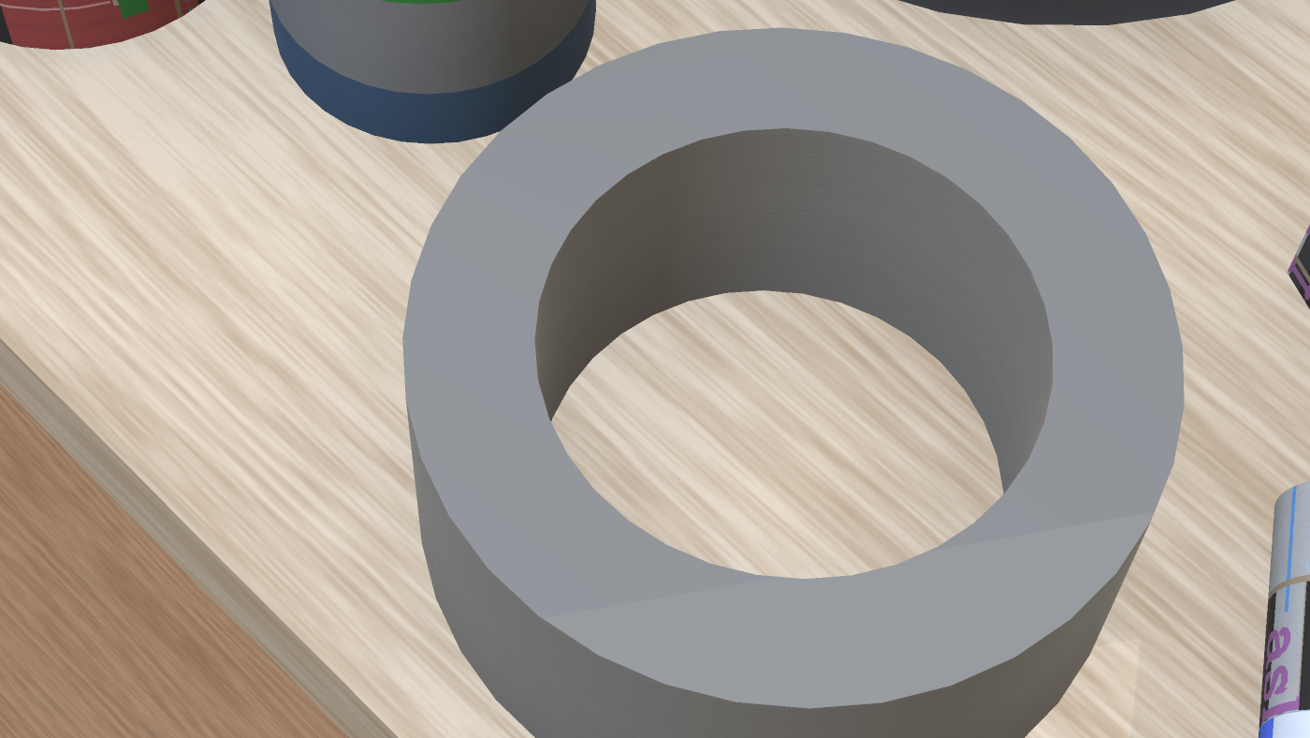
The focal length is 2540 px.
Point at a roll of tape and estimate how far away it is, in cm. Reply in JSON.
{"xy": [830, 215], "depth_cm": 41.1}
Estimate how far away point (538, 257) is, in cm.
37.8
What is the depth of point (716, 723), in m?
0.353
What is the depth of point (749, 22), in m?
0.461
